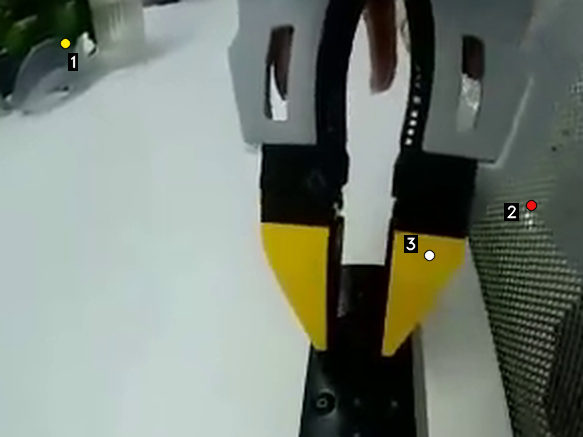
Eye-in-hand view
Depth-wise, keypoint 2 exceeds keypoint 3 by 0.049 m.
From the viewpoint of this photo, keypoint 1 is 0.449 m away.
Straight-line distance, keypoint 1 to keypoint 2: 0.534 m.
